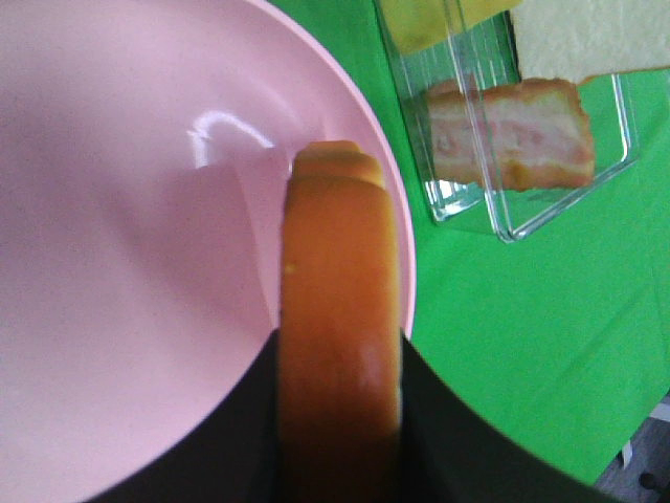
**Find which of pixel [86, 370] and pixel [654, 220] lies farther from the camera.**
pixel [654, 220]

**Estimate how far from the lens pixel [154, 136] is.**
179 mm

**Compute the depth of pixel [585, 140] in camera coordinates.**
187 mm

